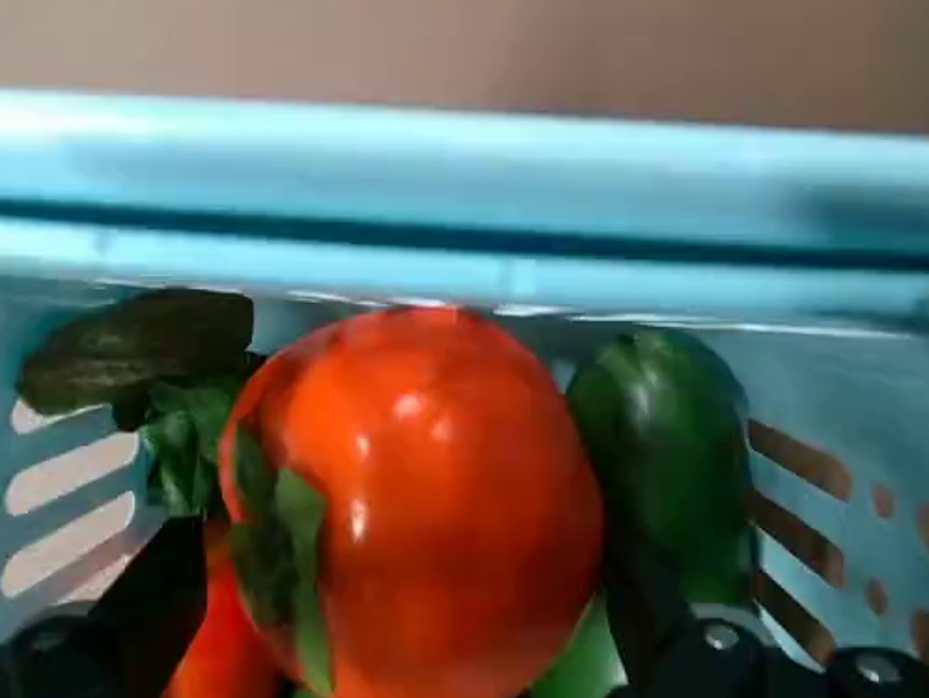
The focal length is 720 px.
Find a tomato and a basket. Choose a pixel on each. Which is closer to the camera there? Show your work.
Tomato: at (431, 432), depth ≈ 12.4 cm
Basket: at (859, 273), depth ≈ 6.0 cm
Depths: 6.0 < 12.4
Closer to the camera: basket
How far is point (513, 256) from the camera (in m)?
0.061
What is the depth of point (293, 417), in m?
0.132
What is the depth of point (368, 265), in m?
0.062
